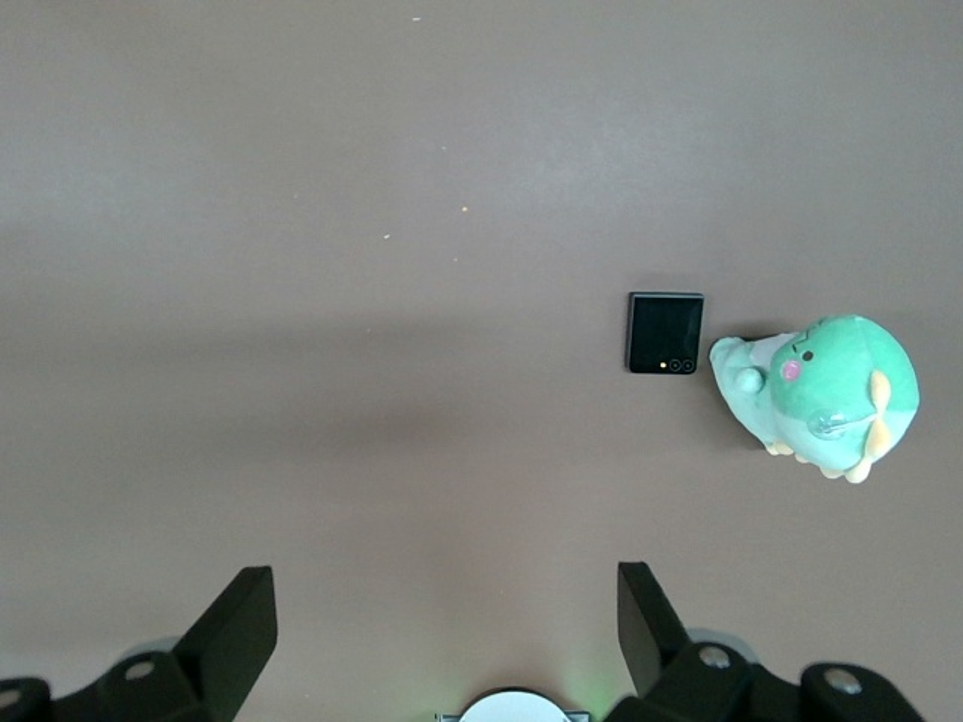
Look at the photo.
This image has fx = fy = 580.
What's the approach distance from the fingertips to the toy?
A) 44.7 inches
B) 21.9 inches
C) 5.3 inches
D) 10.8 inches
D)
Looking at the gripper, is the toy off to its left or its right?
A) left
B) right
B)
